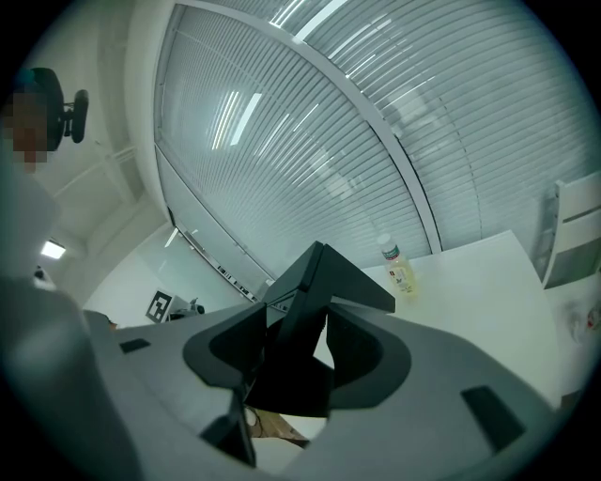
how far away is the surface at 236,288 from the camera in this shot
283.9cm
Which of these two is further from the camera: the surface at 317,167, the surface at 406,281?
The surface at 317,167
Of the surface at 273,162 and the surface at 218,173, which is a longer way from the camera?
The surface at 218,173
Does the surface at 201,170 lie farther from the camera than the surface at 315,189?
Yes
